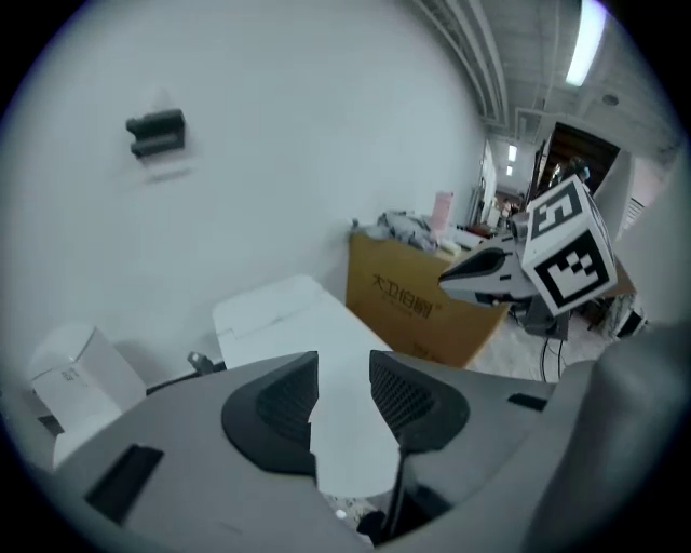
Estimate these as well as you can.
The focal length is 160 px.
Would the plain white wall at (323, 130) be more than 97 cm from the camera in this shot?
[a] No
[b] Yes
[a] No
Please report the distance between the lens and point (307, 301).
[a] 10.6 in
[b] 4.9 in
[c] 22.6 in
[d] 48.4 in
[c] 22.6 in
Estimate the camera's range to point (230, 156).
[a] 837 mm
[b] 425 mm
[b] 425 mm
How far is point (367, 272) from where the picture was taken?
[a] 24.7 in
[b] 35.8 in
[b] 35.8 in
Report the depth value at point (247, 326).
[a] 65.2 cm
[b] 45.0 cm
[b] 45.0 cm
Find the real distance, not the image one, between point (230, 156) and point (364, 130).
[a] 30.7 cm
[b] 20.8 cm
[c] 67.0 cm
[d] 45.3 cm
[c] 67.0 cm
